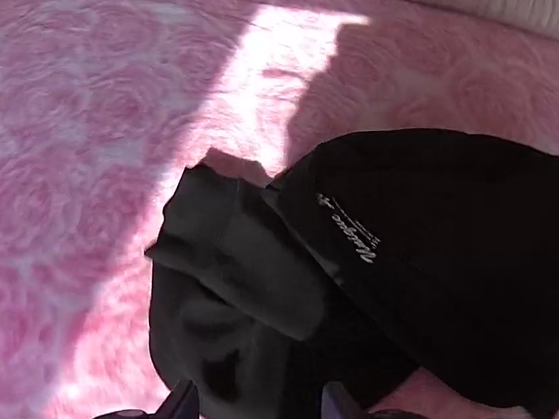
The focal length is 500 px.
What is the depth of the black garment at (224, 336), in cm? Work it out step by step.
Actual span ≈ 15.0 cm
Edges: (169, 385), (313, 259)
Span in the image = √((313 - 169)² + (385 - 259)²) = 191 px
Distance = focal length · actual span / span in the image = 500 · 15.0 / 191 = 39.3 cm
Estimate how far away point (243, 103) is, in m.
0.529
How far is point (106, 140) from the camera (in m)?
0.486
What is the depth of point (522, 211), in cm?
42.1
